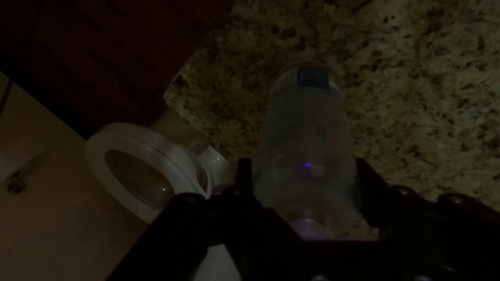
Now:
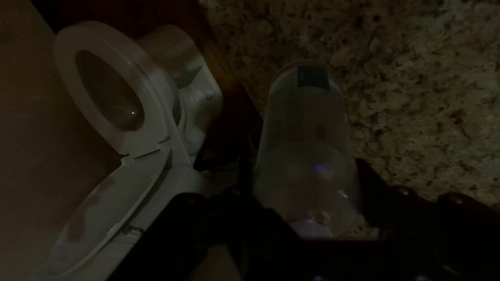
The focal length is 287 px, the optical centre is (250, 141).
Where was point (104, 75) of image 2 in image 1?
[131, 164]
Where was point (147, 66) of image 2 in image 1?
[165, 147]
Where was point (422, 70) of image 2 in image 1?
[363, 124]
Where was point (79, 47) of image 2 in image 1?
[105, 148]
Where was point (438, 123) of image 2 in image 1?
[397, 159]
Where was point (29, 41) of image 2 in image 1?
[65, 152]
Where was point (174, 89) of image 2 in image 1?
[194, 158]
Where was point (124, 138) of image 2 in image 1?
hidden
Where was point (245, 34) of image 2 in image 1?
[219, 132]
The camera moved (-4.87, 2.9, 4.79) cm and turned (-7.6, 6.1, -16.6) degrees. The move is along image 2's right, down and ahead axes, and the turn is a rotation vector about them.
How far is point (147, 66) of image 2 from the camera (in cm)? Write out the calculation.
Match in image 1: (165, 147)
Lens distortion: small
Without the rotation = (165, 147) rotated by (7.6, -6.1, 16.6) degrees = (137, 78)
Parallax in y = 78 − 66 = 12 px
Pixels from centre = 78 − 141 = -63 px
Depth = (focal length × move down − pixels from centre × move ahead) ÷ parallax = (287 × 2.9 − (-63) × 4.79) ÷ 12 = (832.3 − (-301.77)) ÷ 12 = 1134.07 ÷ 12 = 94.5 cm
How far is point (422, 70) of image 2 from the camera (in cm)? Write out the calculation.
Match in image 1: (363, 124)
Lens distortion: small
Without the rotation = (363, 124) rotated by (7.6, -6.1, 16.6) degrees = (336, 115)
Parallax in x = 336 − 422 = -86 px
Pixels from centre = 336 − 250 = 86 px
Depth = (focal length × move right − pixels from centre × move ahead) ÷ parallax = (287 × (-4.87) − 86 × 4.79) ÷ (-86) = (-1397.69 − 411.94) ÷ (-86) = -1809.63 ÷ (-86) = 21.0 cm
